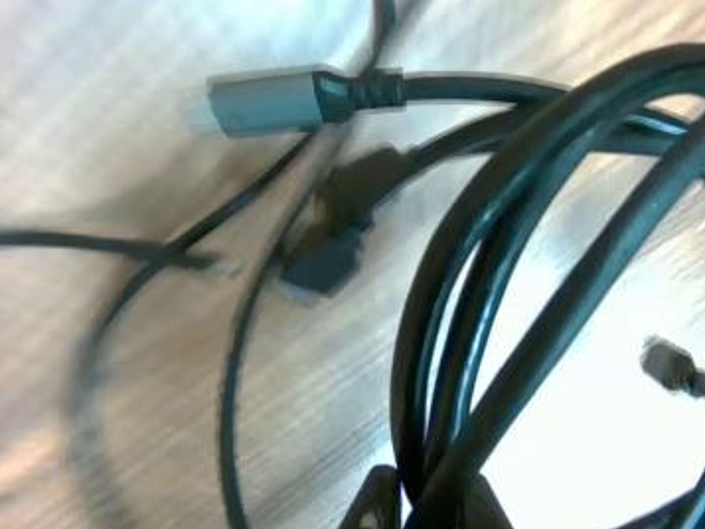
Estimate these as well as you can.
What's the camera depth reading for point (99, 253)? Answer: approximately 8.6in
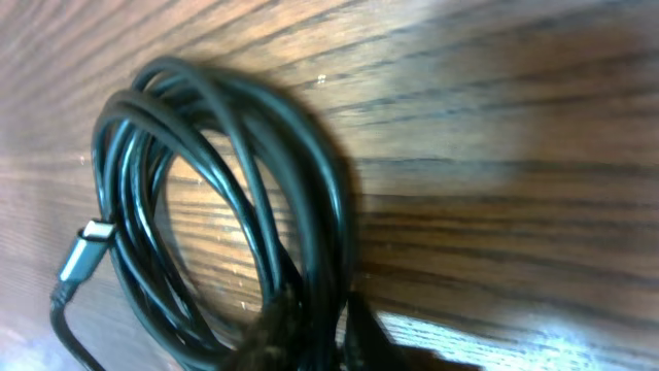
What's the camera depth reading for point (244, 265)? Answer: approximately 4.9in
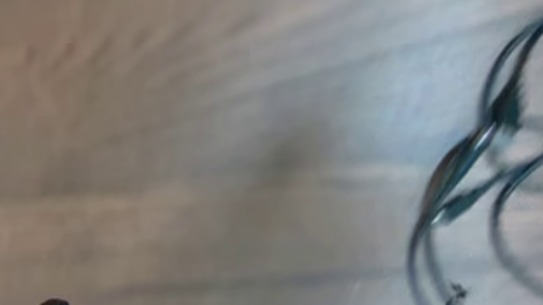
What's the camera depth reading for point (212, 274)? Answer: approximately 16.6in
